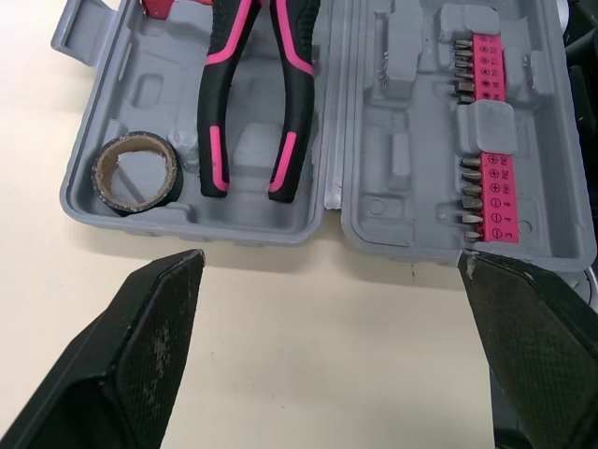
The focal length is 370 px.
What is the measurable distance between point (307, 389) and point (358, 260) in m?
0.064

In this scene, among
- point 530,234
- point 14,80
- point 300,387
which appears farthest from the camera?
point 14,80

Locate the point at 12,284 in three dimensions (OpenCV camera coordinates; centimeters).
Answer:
(-13.6, 2.7, 17.1)

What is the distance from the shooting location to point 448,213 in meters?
0.187

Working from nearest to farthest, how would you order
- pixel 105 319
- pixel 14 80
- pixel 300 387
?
1. pixel 105 319
2. pixel 300 387
3. pixel 14 80

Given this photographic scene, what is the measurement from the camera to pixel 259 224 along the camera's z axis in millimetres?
180

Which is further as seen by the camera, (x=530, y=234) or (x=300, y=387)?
(x=530, y=234)

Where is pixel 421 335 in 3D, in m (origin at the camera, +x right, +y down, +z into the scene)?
(0.056, 0.051, 0.172)

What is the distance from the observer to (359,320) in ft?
0.567

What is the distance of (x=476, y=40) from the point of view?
20.5cm

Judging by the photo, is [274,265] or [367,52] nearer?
[274,265]

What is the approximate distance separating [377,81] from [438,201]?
0.074 m

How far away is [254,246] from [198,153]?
5.0 centimetres

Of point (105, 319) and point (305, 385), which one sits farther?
point (305, 385)

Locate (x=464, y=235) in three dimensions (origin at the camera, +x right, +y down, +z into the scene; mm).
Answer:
(79, 4, 179)

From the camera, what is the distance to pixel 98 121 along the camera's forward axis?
17.8cm

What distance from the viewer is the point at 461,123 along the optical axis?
19.1 centimetres

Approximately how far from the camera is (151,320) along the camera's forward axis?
0.216 ft

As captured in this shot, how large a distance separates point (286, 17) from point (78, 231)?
141mm

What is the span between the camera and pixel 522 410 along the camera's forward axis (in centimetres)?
7.3

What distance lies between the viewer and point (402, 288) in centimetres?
17.8

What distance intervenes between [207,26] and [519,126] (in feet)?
0.594

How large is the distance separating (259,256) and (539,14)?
21.4 cm
